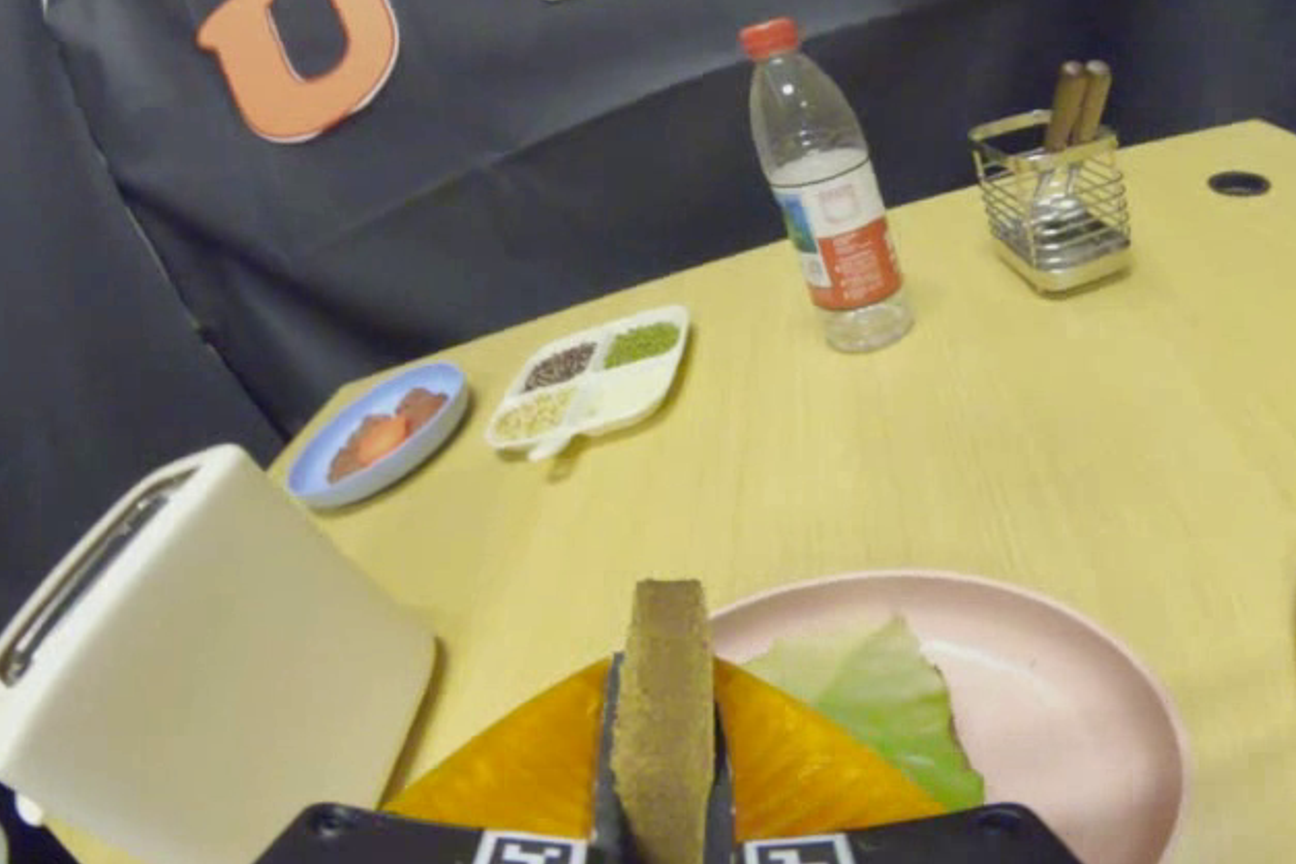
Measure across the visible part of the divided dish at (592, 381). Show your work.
Real span ≈ 16.6 cm
Opposite edges: (492, 424), (689, 344)
Span in the image = √((689 − 492)² + (424 − 344)²) = 213 px
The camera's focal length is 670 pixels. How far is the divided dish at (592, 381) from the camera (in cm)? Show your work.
Depth = focal length × real span ÷ span in the image = 670 × 16.6 ÷ 213 = 52.2 cm
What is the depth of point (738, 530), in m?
0.32
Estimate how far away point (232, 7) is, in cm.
63.7
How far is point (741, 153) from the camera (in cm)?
72.0
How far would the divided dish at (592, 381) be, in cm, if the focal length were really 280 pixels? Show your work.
Depth = focal length × real span ÷ span in the image = 280 × 16.6 ÷ 213 = 21.8 cm
